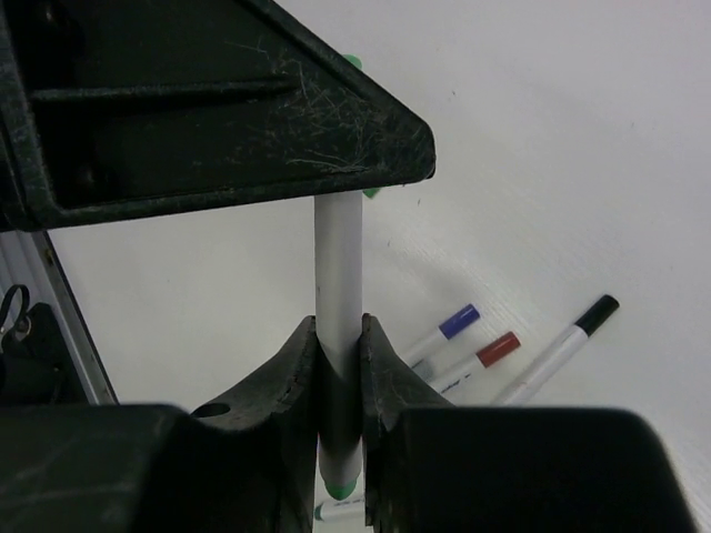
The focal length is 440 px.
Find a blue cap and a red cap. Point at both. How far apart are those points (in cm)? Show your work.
Blue cap: pixel (468, 315), depth ≈ 32.0 cm
Red cap: pixel (507, 343), depth ≈ 30.4 cm
Gap in the image plane ≈ 2.9 cm
Depth gap = 32.0 - 30.4 = 1.6 cm
Distance = sqrt(gap in the image plane^2 + depth gap^2) = sqrt(2.9^2 + 1.6^2) = 3.3 cm
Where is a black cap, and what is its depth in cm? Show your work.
Position in the image: (606, 305)
Opposite edges: (582, 329), (614, 298)
Size in the image = sqrt((614 - 582)^2 + (329 - 298)^2) = 45 px
Physical size ≈ 2.9 cm
Depth = focal length * physical size / size in the image = 440 * 2.9 / 45 = 28.4 cm
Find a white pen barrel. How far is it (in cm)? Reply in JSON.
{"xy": [522, 389], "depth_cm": 29.2}
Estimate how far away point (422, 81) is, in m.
0.398
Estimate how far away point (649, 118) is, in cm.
31.9
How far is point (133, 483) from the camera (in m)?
0.031
